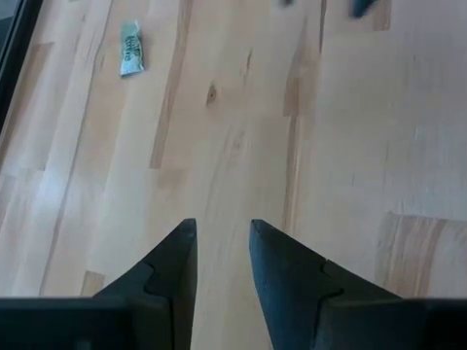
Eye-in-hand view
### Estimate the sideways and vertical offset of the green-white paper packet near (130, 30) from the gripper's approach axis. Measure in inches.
Left: 3.1 in and up: 3.5 in.

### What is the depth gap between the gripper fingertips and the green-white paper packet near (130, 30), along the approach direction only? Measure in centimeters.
25.8 cm.

